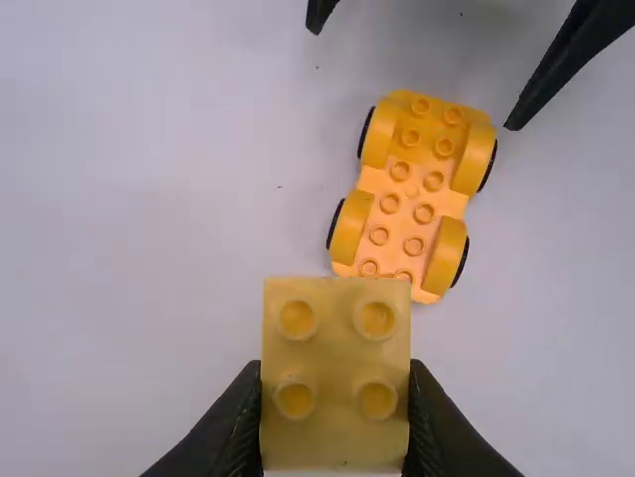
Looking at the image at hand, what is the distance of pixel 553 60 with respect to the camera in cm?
14.1

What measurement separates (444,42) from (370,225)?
115 millimetres

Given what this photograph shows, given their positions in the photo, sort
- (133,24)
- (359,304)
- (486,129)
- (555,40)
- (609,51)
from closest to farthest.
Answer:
(359,304) < (555,40) < (486,129) < (609,51) < (133,24)

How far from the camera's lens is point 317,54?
21.5 cm

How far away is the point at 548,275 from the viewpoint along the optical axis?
18.8 cm

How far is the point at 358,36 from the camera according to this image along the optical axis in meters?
0.214

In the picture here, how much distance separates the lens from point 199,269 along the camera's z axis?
0.672 ft

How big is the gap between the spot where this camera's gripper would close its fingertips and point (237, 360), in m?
0.115

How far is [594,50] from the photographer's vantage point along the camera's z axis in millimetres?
135

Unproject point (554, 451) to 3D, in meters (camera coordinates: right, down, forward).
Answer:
(0.106, 0.097, 0.178)

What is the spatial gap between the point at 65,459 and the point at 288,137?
0.204 m

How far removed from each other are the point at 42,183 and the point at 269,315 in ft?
0.687

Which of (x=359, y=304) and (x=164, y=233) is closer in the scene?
(x=359, y=304)

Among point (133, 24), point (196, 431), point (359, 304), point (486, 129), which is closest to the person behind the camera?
point (196, 431)

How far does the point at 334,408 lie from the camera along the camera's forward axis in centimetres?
8.2

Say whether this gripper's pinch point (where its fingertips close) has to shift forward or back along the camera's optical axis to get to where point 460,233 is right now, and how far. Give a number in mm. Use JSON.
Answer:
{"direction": "forward", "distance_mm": 73}

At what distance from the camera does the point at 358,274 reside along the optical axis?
0.570 ft

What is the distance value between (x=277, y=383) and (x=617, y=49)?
0.784 ft

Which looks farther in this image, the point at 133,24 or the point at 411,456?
the point at 133,24

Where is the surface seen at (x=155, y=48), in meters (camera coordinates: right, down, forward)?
(-0.100, -0.114, 0.226)

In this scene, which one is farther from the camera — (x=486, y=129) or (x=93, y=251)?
(x=93, y=251)

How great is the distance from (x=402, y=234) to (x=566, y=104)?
0.377 ft

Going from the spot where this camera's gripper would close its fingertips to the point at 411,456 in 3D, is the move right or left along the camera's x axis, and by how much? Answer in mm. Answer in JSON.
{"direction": "right", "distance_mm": 17}

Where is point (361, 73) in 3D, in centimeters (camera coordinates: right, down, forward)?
(1.9, -9.3, 21.1)

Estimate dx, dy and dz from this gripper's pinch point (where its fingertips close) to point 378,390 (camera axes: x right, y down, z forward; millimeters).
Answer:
(11, -3, -13)

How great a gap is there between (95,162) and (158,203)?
0.046 metres

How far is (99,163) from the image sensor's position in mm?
219
